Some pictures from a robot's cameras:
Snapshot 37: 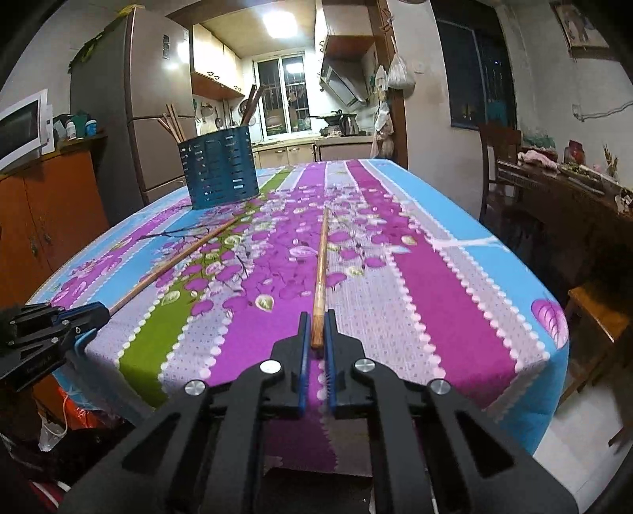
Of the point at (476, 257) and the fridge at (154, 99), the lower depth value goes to the point at (476, 257).
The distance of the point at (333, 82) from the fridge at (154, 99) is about 213 cm.
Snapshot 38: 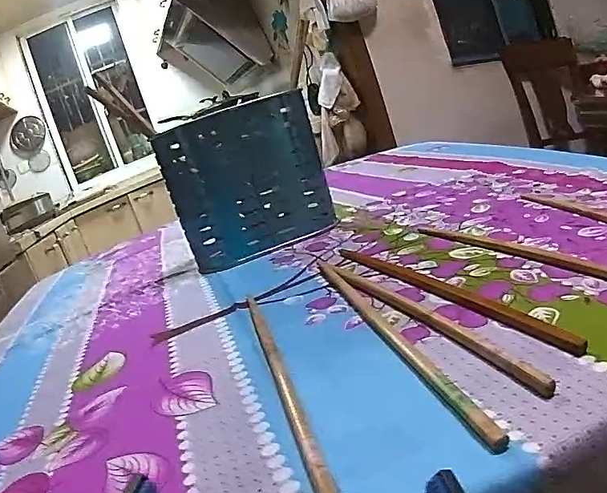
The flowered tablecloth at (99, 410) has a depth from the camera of 26 cm.
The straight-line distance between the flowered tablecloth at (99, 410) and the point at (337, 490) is 18 cm.
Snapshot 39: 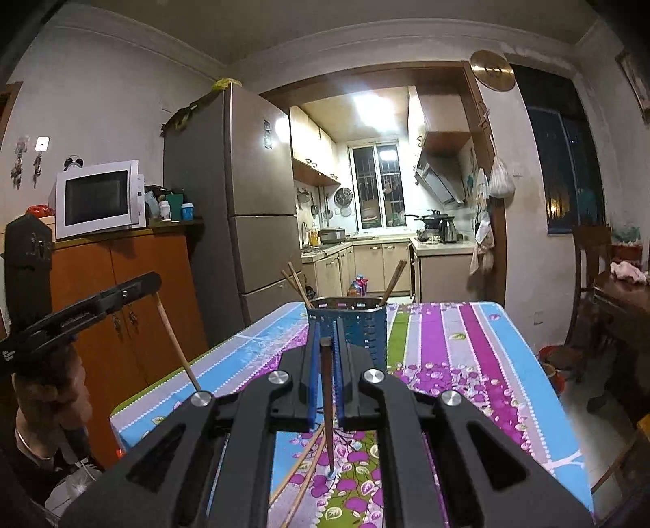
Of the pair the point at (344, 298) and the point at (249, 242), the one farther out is the point at (249, 242).
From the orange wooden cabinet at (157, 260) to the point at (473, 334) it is 115 cm.
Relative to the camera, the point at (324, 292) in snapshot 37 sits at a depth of 17 cm.
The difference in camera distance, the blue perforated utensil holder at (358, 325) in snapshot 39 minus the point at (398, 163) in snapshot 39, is -303 cm.
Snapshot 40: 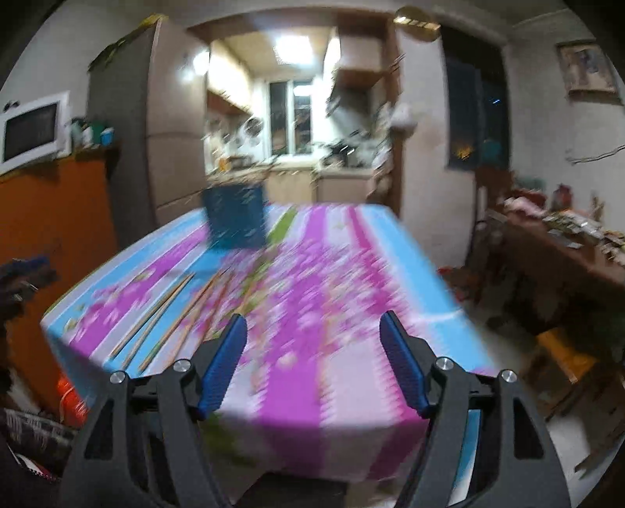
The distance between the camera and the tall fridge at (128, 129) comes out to 77 cm.
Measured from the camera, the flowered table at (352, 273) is 41 cm away.
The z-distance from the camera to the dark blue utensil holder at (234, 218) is 47 cm.
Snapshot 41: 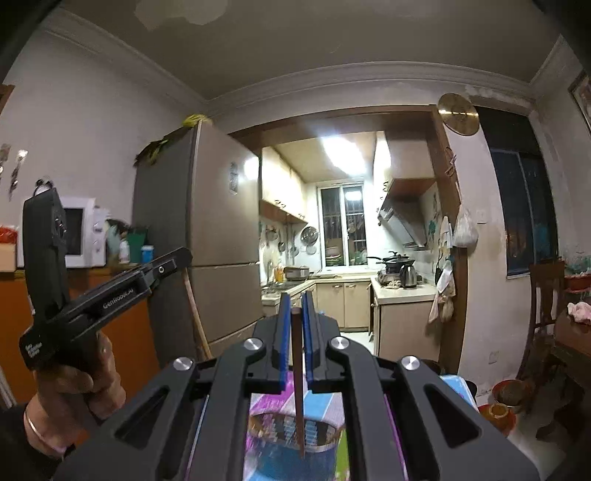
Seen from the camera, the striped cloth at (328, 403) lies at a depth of 50 cm.
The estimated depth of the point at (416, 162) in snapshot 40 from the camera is 147 cm.
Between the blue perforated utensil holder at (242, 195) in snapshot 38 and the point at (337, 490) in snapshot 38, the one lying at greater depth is the blue perforated utensil holder at (242, 195) in snapshot 38.
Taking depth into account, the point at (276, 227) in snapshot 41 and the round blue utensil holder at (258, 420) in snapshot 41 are 305 cm apart.
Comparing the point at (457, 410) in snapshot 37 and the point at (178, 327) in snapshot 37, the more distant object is the point at (178, 327) in snapshot 37.
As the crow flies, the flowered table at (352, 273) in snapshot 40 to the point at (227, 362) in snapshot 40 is 34 cm.
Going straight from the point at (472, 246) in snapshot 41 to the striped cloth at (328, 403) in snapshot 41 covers 126 cm.
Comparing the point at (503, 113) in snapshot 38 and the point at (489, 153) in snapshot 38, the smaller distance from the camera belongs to the point at (489, 153) in snapshot 38.
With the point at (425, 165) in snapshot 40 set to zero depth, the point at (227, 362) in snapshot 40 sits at -139 cm.
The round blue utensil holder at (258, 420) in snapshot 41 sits 30 cm from the camera.
